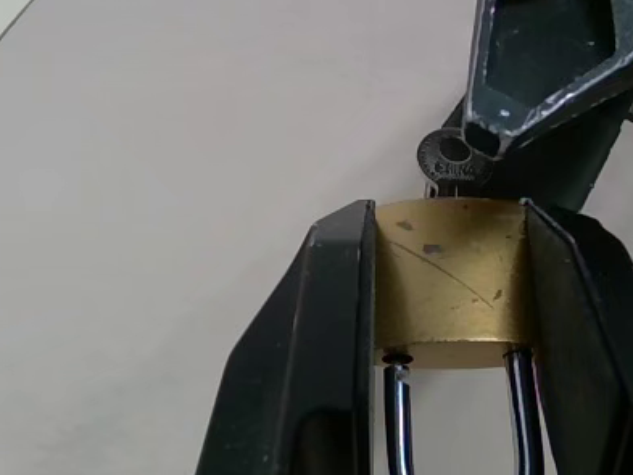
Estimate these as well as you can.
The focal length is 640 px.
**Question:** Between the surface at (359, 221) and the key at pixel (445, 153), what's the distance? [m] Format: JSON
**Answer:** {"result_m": 0.018}

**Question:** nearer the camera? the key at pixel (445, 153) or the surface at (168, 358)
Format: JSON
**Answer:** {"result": "key at pixel (445, 153)"}

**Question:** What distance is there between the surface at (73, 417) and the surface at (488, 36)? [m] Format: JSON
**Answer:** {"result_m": 0.170}

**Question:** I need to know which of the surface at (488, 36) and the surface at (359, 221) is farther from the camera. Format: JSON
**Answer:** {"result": "surface at (359, 221)"}

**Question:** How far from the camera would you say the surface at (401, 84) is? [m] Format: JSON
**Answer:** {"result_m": 0.274}

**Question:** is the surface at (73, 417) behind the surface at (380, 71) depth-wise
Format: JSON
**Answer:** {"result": false}

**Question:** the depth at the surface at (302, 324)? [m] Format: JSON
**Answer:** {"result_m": 0.072}

